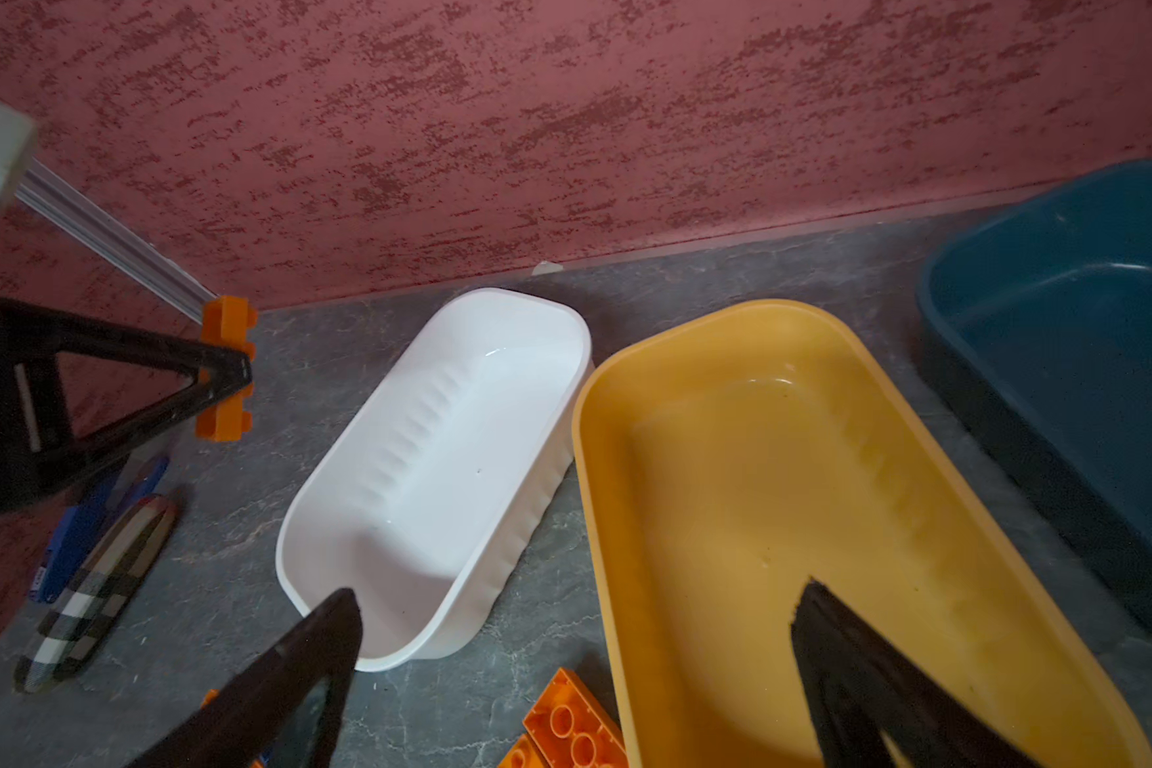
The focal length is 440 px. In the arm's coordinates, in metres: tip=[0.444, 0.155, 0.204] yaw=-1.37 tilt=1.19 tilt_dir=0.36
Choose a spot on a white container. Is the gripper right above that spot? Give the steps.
White container: at (418, 507)
Spot straight below the gripper: (699, 697)
Error right in the picture ~ -0.198 m
Error up in the picture ~ 0.125 m
Picture right, in the arm's axes = (cos(yaw), sin(yaw)) = (cos(-1.37), sin(-1.37)) = (0.199, -0.980)
Picture up, in the arm's axes = (-sin(yaw), cos(yaw)) = (0.980, 0.199)
Move = error right * picture right + error up * picture up = -0.198 * (0.199, -0.980) + 0.125 * (0.980, 0.199) = (0.083, 0.219) m
Target = tip + move = (0.444, 0.155) + (0.083, 0.219) = (0.527, 0.374) m
Distance to move = sqrt(0.083**2 + 0.219**2) = 0.234 m
Lined up (within 0.02 m)? 0.234 >= 0.02, so no
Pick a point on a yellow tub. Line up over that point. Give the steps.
Yellow tub: at (764, 470)
Spot straight below the gripper: (699, 697)
Error right in the picture ~ 0.061 m
Error up in the picture ~ 0.105 m
Picture right, in the arm's axes = (cos(yaw), sin(yaw)) = (cos(-1.37), sin(-1.37)) = (0.199, -0.980)
Picture up, in the arm's axes = (-sin(yaw), cos(yaw)) = (0.980, 0.199)
Move = error right * picture right + error up * picture up = 0.061 * (0.199, -0.980) + 0.105 * (0.980, 0.199) = (0.115, -0.039) m
Target = tip + move = (0.444, 0.155) + (0.115, -0.039) = (0.559, 0.116) m
Distance to move = sqrt(0.115**2 + (-0.039)**2) = 0.121 m
Lined up before the move (within 0.02 m)? 0.121 >= 0.02, so no
